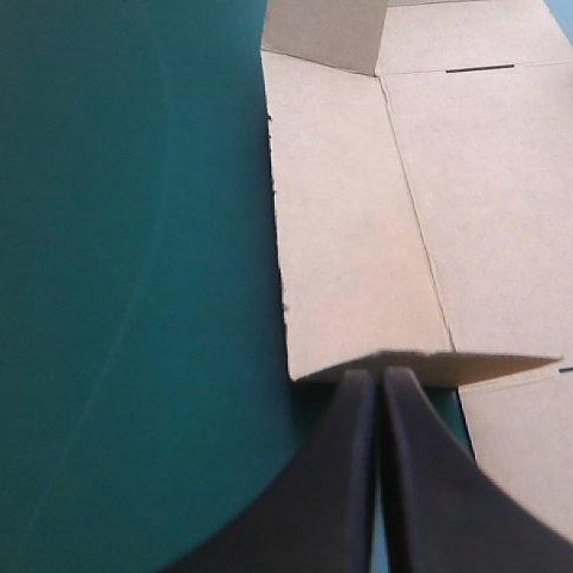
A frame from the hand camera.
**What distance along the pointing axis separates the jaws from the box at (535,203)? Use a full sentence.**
Along where the gripper points, the separation between its tips and the box at (535,203) is 295 mm.

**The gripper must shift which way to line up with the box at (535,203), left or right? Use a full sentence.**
To grasp the box at (535,203), the jaws have to slide right.

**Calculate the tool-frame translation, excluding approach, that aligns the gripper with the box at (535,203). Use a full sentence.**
The alignment correction needed for the box at (535,203) in the gripper frame is 113 mm right and 39 mm down.

